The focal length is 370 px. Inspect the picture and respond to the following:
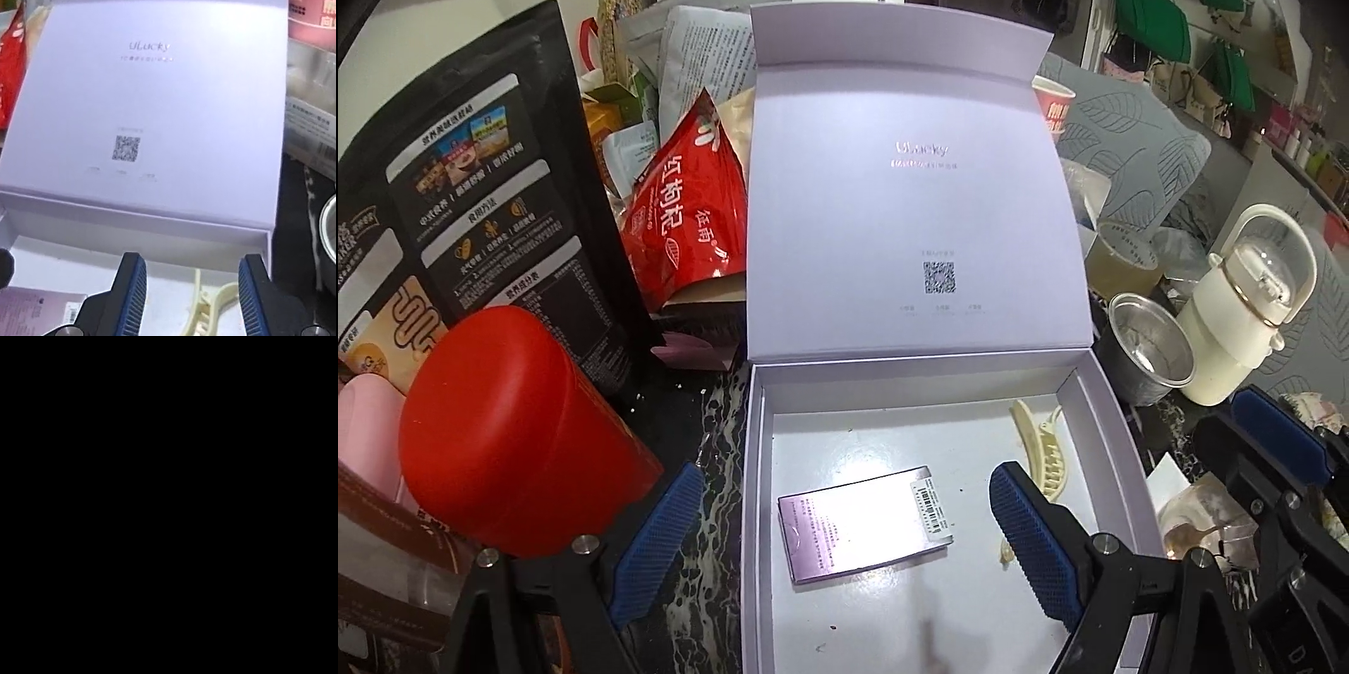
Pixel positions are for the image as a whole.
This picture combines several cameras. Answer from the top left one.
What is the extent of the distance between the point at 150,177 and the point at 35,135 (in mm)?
105

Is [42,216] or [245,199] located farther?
[42,216]

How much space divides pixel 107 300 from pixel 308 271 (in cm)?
23.4

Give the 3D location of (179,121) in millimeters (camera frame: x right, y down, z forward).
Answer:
(8, -34, 273)

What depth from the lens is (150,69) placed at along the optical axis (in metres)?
0.290

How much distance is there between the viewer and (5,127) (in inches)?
12.09

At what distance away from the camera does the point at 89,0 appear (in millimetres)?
325

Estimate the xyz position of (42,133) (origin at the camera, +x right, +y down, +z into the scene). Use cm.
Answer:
(-10.2, -2.8, 29.1)

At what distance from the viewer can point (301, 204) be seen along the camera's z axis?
0.338 metres

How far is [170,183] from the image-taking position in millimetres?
262

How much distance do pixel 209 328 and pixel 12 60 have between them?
11.41 inches

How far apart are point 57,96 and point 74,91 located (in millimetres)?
16

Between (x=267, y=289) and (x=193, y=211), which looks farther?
(x=193, y=211)

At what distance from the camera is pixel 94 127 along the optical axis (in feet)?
0.931

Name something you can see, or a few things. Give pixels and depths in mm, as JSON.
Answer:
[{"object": "carton", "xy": [30, 313], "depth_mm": 243}, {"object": "box", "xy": [140, 231], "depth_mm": 272}]

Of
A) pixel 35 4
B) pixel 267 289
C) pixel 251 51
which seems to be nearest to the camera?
pixel 267 289

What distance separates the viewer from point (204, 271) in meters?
0.282

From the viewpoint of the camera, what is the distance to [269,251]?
231 millimetres
